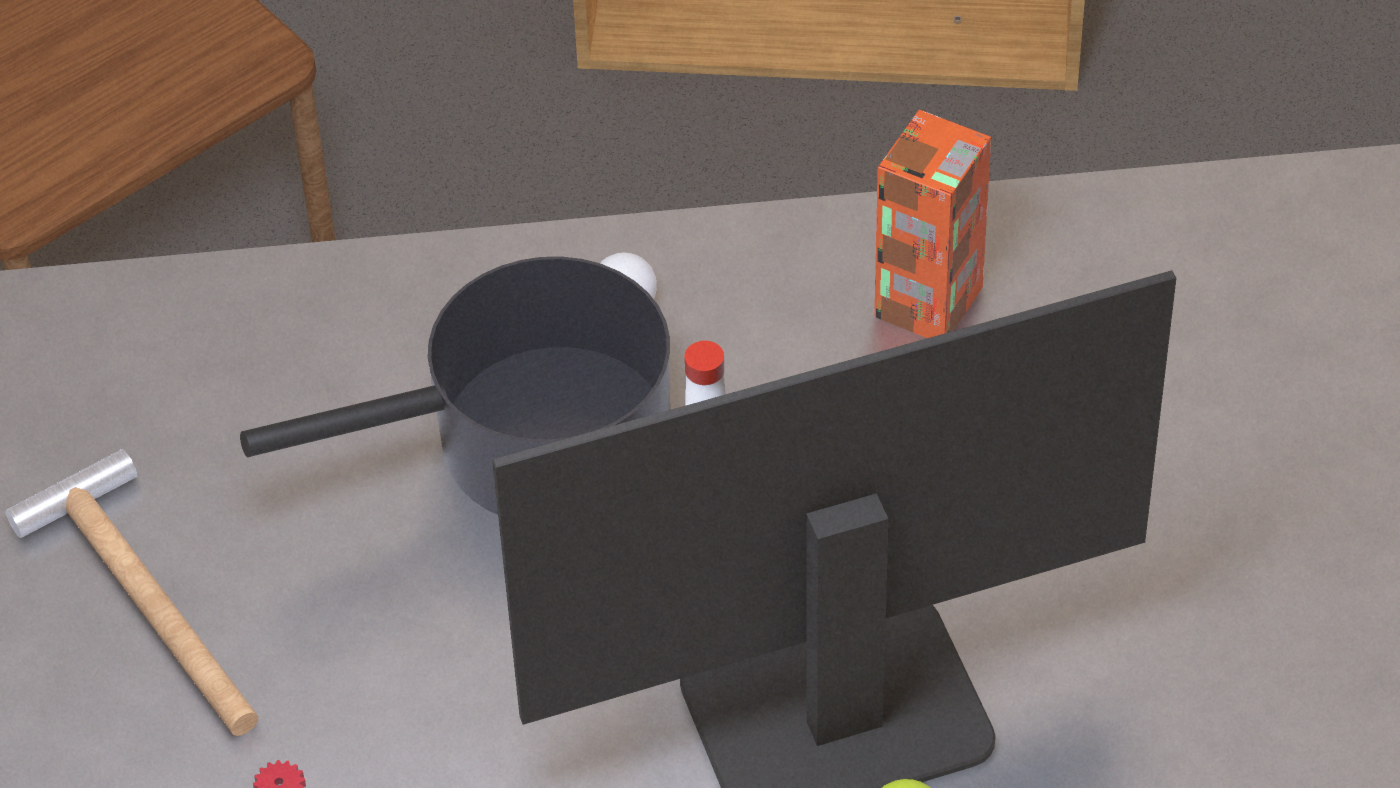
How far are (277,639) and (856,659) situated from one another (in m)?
0.49

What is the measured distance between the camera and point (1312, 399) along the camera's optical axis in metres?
3.12

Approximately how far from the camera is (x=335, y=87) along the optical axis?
4.68 m

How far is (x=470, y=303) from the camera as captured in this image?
308.3cm

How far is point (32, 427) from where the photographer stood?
312.9cm

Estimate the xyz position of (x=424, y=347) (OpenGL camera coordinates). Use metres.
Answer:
(-0.238, 0.040, -3.176)

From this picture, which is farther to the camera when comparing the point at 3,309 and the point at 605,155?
the point at 605,155

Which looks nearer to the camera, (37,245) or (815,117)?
(37,245)

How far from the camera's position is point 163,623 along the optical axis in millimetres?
2965

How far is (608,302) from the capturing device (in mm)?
3106

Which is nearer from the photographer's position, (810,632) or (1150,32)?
(810,632)

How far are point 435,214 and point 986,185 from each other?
60.95 inches

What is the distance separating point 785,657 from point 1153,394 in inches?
15.85

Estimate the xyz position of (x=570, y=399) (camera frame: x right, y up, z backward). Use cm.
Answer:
(-11.0, -0.5, -313.0)

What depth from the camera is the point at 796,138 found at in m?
4.61

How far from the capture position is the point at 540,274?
3097 mm

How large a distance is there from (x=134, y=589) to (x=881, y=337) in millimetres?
676
